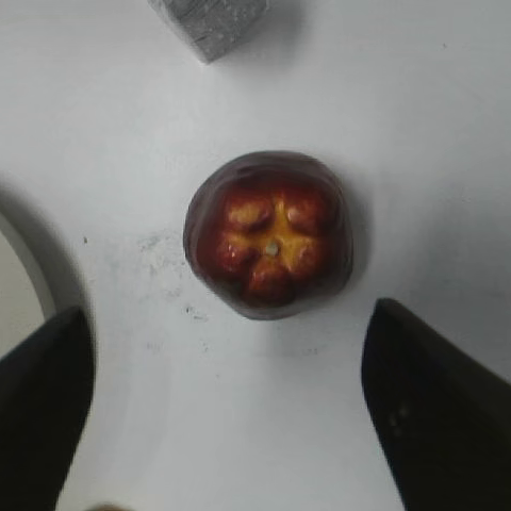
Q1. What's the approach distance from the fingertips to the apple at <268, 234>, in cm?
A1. approximately 5.6 centimetres

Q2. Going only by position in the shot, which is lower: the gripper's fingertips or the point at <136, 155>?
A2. the gripper's fingertips

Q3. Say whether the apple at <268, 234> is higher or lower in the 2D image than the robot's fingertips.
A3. higher

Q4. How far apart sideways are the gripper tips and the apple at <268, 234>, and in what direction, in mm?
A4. right: 14 millimetres

